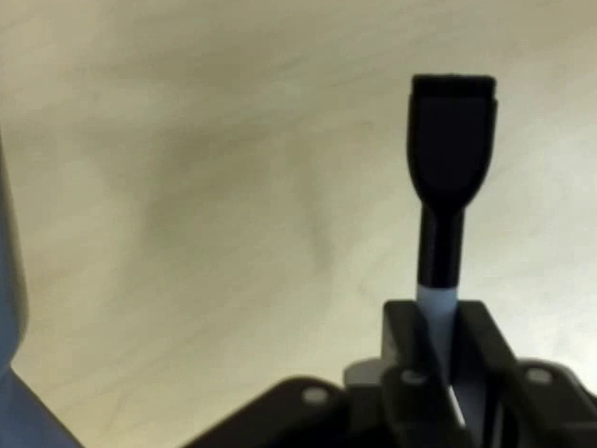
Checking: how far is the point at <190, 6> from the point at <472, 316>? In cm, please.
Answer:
About 25.9 centimetres apart.
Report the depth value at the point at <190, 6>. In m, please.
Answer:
Its depth is about 0.360 metres.
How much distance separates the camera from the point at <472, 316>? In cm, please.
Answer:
About 15.6 centimetres from the camera.
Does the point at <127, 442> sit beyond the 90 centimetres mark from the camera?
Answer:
No.
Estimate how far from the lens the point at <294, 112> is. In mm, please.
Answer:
Roughly 362 millimetres from the viewpoint.
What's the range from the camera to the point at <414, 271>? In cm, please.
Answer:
The point at <414, 271> sits about 36.6 centimetres away.
